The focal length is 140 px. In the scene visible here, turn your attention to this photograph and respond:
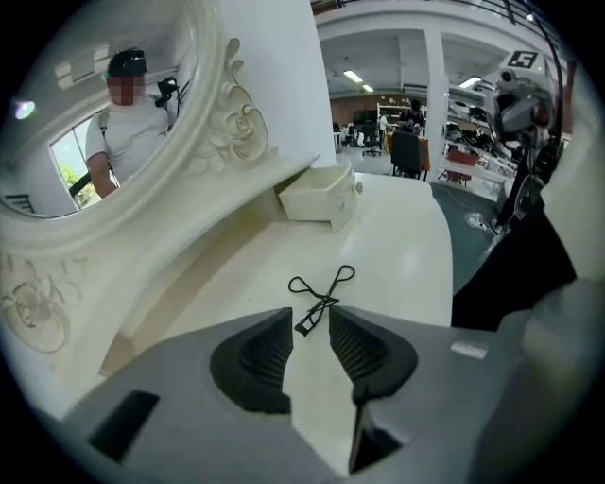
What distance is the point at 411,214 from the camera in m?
0.240

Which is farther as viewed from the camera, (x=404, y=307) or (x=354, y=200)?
(x=354, y=200)

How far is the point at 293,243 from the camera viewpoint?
0.238 metres

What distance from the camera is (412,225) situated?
21.9 centimetres

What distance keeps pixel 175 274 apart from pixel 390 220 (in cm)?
42.4

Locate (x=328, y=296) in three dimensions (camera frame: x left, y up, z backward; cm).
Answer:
(-2.8, -6.5, -16.1)

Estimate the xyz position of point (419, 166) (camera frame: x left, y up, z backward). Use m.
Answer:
(-1.169, 0.762, -1.124)

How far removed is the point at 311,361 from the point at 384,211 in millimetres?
276

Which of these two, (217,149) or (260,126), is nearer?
(217,149)

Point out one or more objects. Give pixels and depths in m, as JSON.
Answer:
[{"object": "curler", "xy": [325, 296], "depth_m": 0.162}, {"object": "drawer", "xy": [317, 204], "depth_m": 0.223}]

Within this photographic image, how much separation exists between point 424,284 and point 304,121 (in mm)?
654

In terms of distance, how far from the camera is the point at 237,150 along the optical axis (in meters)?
0.261

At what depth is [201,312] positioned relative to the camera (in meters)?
0.163

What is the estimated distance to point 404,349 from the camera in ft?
0.128

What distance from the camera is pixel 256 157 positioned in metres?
0.307

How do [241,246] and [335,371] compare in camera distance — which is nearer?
[335,371]

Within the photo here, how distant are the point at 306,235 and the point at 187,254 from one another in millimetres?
244

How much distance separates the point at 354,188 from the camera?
24.9cm
